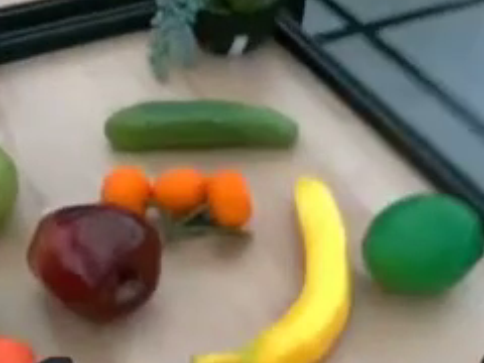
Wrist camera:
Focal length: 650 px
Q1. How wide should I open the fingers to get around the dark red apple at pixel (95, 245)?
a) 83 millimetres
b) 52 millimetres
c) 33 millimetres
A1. a) 83 millimetres

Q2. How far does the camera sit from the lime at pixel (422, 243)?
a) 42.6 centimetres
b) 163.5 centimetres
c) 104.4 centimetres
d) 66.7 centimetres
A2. a) 42.6 centimetres

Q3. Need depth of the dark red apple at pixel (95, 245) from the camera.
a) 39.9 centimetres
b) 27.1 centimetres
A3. a) 39.9 centimetres

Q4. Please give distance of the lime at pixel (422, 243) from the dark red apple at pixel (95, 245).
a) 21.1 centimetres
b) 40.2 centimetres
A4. a) 21.1 centimetres

